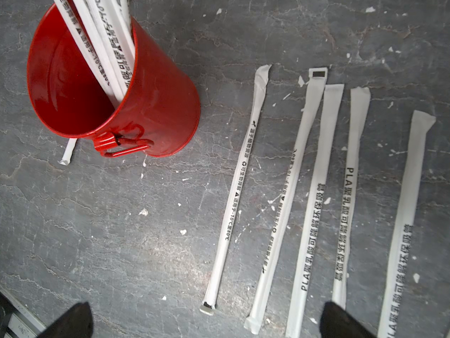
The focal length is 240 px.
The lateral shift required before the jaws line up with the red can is 4.5 cm to the left.
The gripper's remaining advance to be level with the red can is 11.7 cm.
